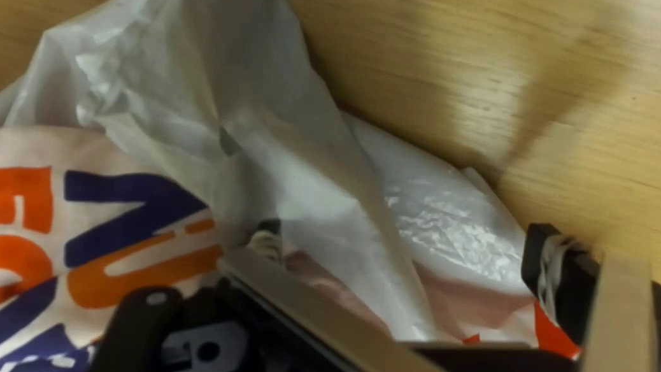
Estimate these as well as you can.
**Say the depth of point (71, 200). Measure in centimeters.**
roughly 14.2cm

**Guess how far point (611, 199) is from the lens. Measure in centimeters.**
roughly 18.3cm

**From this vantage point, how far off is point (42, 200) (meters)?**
roughly 0.141m

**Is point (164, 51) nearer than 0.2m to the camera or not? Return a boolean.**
true

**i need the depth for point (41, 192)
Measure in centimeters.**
roughly 14.1cm

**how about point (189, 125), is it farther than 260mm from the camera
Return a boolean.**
false

